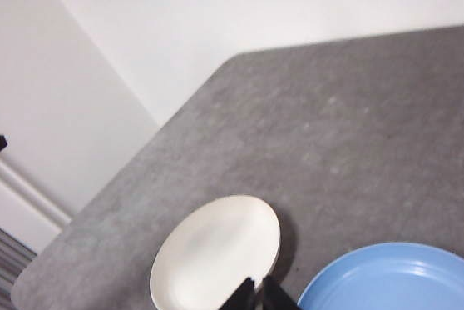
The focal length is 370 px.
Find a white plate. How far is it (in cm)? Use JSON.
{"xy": [225, 243], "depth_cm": 53.2}
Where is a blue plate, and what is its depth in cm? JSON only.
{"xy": [410, 308], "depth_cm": 36.5}
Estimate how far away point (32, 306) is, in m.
0.65
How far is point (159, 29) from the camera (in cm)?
110.9
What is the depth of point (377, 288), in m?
0.39
